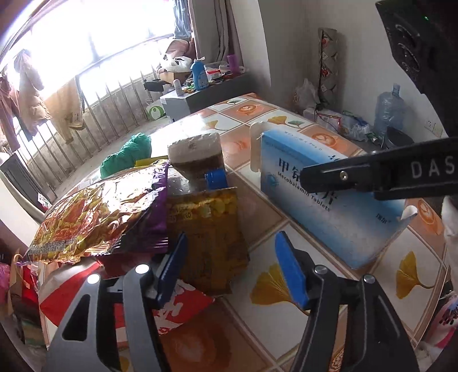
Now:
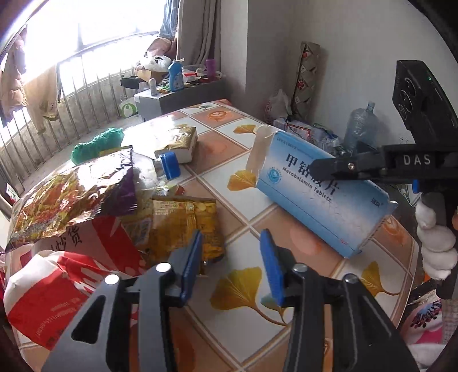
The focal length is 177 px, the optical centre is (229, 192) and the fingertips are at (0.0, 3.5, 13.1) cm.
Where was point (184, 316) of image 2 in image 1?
[223, 311]
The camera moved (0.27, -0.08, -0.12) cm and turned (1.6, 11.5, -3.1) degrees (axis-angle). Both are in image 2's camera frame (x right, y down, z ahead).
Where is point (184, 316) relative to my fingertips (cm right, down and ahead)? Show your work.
Same point in image 1: (223, 311)
Lens distortion: too large to triangulate
Depth: about 11.4 cm
Right of the camera: about -3.6 cm
Down from the camera: about 10.0 cm
From the fingertips = (right, down, depth) - fingertips = (-3.6, 10.0, 11.4) - (0.0, 3.5, 13.1) = (-3.6, 6.5, -1.7) cm
Between the fingers? no
